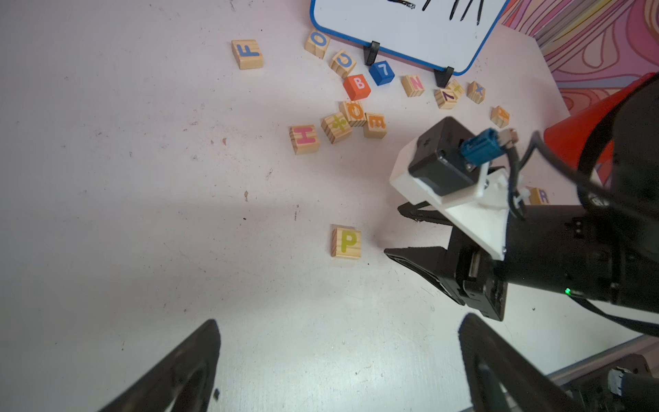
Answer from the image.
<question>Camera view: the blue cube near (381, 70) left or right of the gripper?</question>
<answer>right</answer>
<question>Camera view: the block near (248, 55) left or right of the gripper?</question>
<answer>left</answer>
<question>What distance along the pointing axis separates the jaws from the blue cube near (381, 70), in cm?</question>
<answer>34.2 cm</answer>
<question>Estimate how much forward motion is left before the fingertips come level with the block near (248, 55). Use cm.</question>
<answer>26.4 cm</answer>
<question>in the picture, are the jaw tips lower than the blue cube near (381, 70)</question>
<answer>yes</answer>
